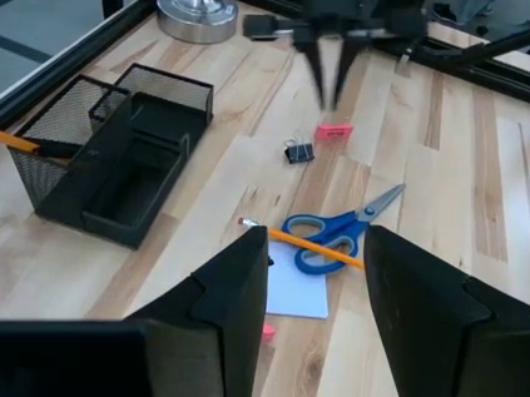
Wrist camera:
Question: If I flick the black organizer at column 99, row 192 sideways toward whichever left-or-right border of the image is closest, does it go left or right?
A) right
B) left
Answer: B

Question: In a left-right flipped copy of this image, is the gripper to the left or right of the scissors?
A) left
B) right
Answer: B

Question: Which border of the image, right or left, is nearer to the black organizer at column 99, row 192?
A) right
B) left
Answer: B

